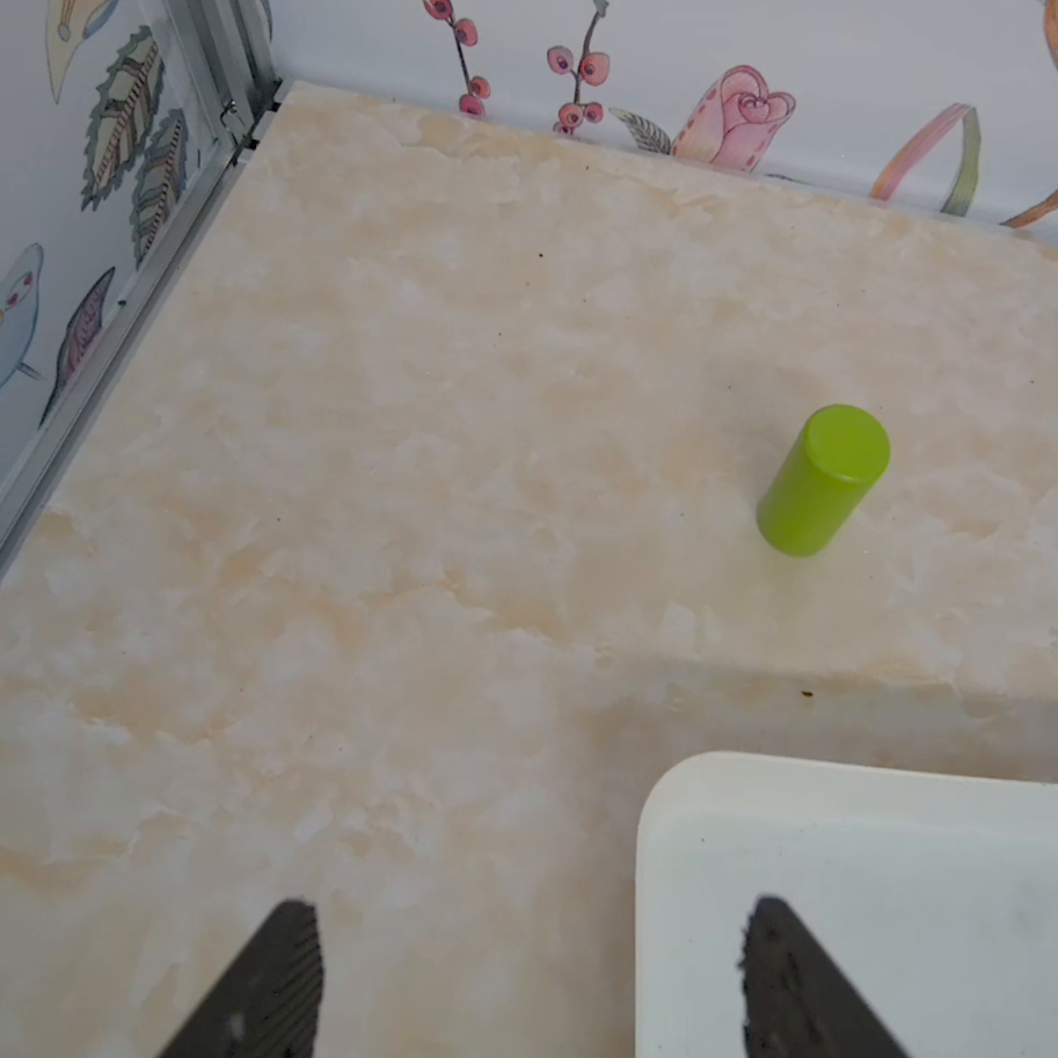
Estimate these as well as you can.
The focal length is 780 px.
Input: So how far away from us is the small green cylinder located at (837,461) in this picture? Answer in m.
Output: 0.260
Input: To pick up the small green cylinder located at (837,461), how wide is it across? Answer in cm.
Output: 2.9
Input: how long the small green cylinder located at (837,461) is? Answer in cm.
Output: 5.8
